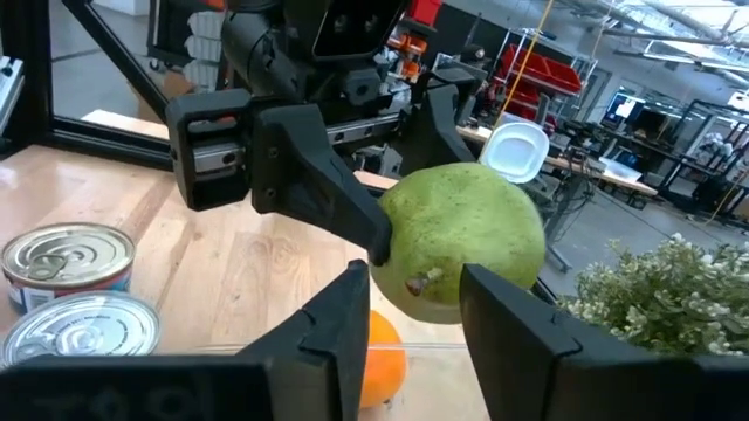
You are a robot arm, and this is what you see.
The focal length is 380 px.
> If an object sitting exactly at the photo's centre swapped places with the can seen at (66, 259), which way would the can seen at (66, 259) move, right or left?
right
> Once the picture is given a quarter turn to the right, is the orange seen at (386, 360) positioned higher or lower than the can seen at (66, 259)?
lower
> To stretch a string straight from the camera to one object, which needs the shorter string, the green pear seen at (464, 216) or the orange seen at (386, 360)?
the green pear
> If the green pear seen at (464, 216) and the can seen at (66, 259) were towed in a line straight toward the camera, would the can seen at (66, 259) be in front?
no
